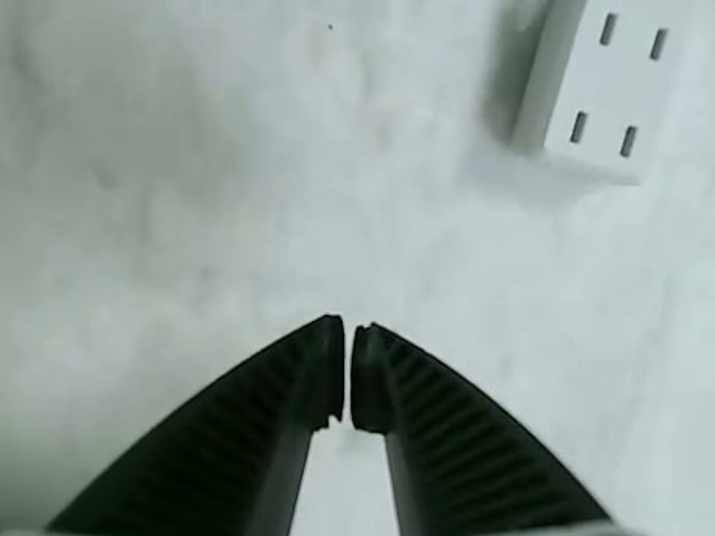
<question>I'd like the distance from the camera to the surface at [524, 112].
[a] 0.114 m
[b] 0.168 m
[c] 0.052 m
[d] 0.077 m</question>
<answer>b</answer>
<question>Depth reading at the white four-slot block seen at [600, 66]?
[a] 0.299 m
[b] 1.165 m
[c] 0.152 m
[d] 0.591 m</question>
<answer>c</answer>
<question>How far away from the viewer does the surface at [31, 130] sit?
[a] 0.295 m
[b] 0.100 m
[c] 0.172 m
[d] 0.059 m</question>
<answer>c</answer>
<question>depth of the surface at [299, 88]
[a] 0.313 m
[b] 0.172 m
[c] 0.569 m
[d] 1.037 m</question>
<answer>b</answer>
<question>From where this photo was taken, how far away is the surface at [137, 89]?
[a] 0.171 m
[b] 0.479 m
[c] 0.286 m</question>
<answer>a</answer>
